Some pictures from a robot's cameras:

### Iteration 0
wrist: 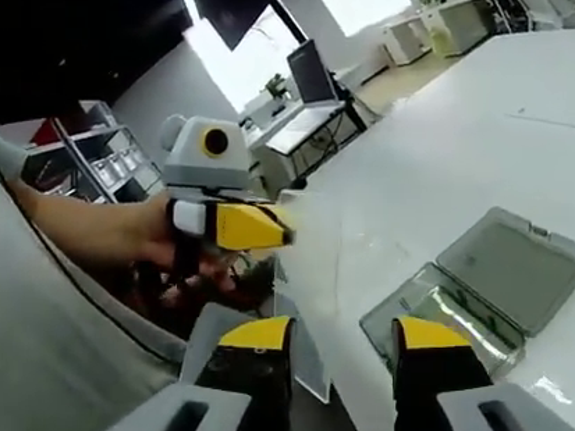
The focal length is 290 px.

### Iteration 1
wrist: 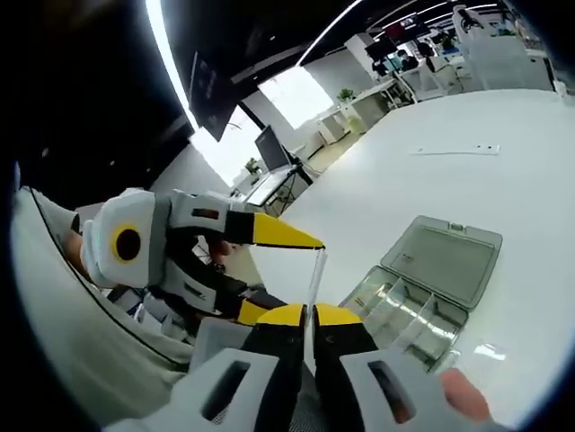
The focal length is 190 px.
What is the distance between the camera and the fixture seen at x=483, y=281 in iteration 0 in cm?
26.7 cm
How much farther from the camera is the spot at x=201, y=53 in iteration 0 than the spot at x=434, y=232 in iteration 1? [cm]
360.1 cm

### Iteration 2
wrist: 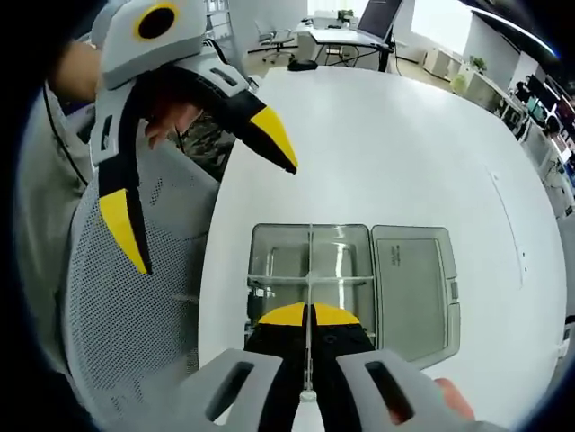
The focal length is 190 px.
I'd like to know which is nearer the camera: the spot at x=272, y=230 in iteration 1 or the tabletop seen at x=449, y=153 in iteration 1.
the spot at x=272, y=230 in iteration 1
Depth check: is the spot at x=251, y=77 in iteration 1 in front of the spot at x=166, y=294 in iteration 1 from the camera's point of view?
no
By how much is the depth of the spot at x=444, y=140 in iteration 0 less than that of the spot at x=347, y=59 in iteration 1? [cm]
363.8 cm
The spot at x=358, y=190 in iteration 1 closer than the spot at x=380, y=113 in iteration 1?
yes
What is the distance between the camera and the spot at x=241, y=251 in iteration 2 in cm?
22.4 cm
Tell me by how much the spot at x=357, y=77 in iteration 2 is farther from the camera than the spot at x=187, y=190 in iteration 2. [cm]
23.1 cm
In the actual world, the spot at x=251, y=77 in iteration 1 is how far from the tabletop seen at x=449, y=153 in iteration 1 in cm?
472.0 cm
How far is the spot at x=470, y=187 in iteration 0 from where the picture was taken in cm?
41.6 cm
